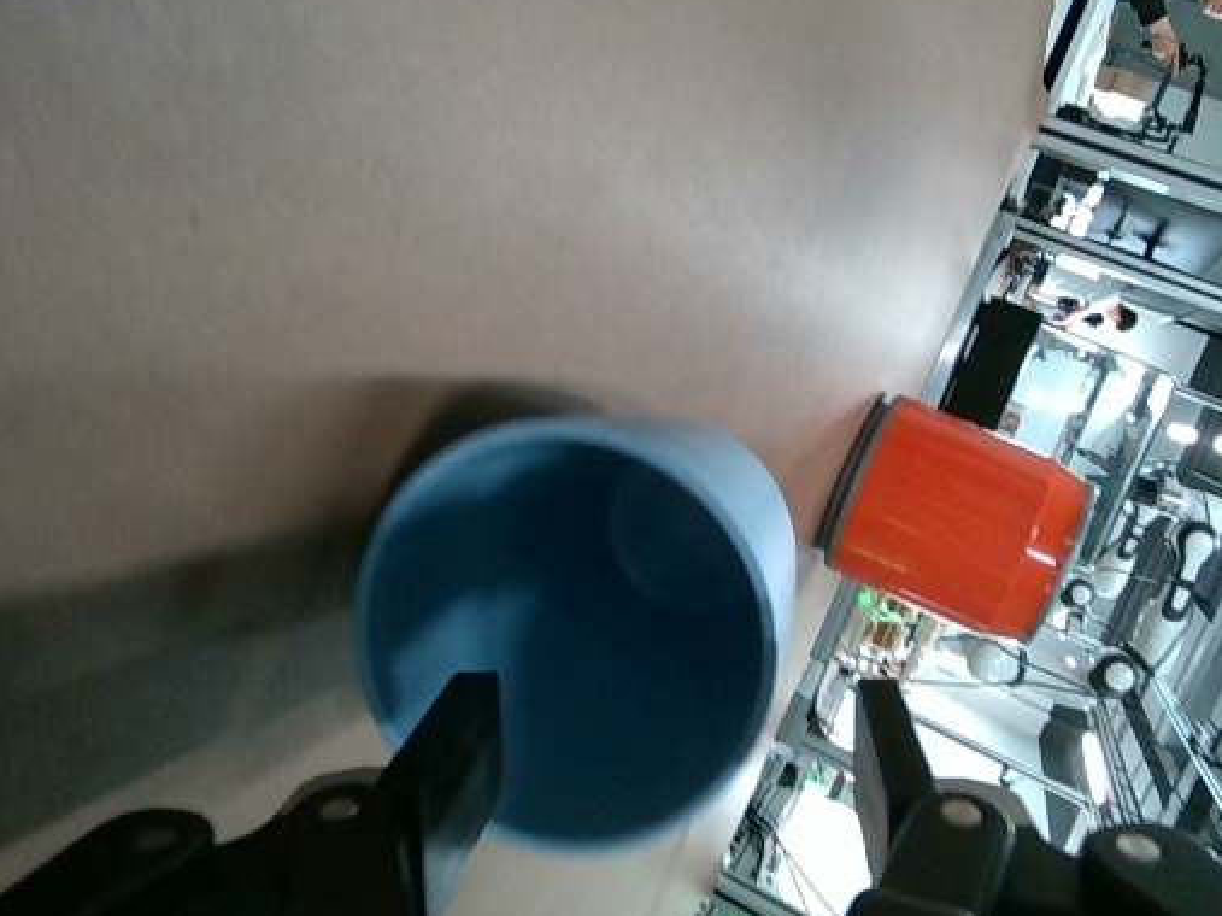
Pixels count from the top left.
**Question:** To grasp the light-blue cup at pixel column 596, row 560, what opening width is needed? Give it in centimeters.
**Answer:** roughly 7.3cm

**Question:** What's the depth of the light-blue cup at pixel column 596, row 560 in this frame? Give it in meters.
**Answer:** roughly 0.224m

